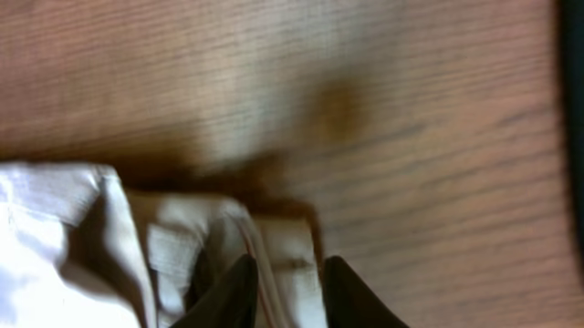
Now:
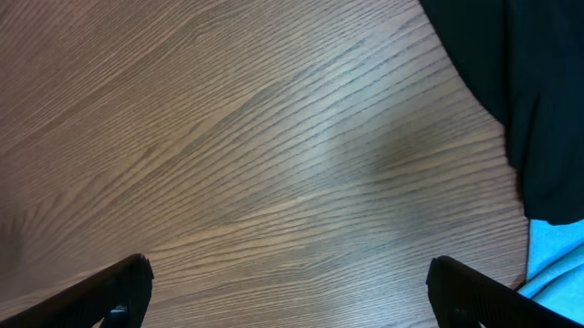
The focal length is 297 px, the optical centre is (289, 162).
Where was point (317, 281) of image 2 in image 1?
out of view
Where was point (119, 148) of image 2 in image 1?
out of view
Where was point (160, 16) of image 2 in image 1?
out of view
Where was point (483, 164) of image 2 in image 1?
out of view
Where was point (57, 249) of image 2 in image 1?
out of view
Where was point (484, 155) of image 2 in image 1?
out of view
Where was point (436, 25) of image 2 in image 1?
out of view
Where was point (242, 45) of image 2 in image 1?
[150, 49]
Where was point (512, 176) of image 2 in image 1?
out of view
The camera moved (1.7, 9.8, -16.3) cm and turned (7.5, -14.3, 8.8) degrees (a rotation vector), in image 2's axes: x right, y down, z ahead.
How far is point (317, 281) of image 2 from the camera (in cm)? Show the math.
In image 1: out of view, so can't triangulate
Depth by eye ≈ 33.1 cm
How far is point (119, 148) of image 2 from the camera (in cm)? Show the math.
In image 1: out of view, so can't triangulate
Depth by eye ≈ 37.4 cm
